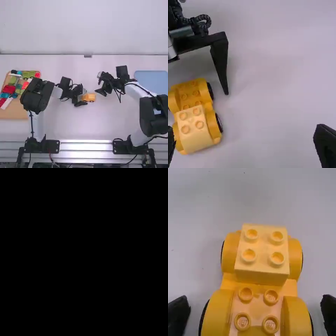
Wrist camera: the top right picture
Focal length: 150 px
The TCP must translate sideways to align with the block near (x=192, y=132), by 2.3 inches to the left.
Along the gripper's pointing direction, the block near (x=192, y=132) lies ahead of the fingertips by 2.1 inches.
